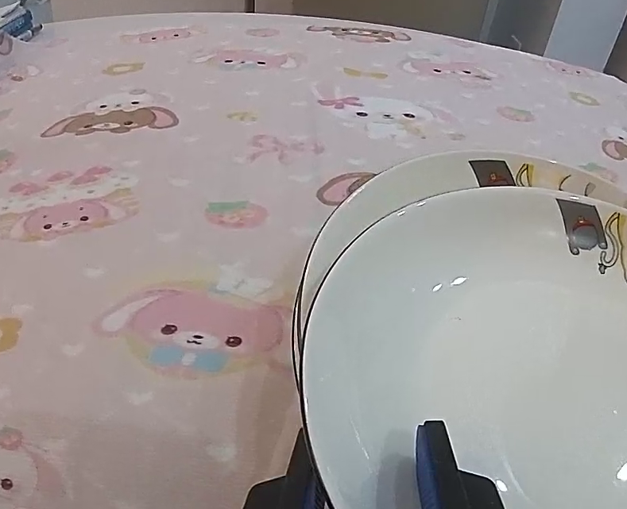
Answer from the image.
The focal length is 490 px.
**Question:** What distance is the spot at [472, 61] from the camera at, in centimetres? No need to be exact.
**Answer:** From the lens, the spot at [472, 61] is about 43cm away.

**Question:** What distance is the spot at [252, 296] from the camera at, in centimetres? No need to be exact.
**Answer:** From the lens, the spot at [252, 296] is about 21cm away.

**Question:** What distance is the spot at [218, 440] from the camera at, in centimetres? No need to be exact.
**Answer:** From the lens, the spot at [218, 440] is about 16cm away.

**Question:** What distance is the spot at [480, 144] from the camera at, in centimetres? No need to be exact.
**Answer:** From the lens, the spot at [480, 144] is about 31cm away.

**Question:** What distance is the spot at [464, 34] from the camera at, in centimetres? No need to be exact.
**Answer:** From the lens, the spot at [464, 34] is about 122cm away.

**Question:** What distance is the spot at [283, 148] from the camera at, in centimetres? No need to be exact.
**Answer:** From the lens, the spot at [283, 148] is about 29cm away.

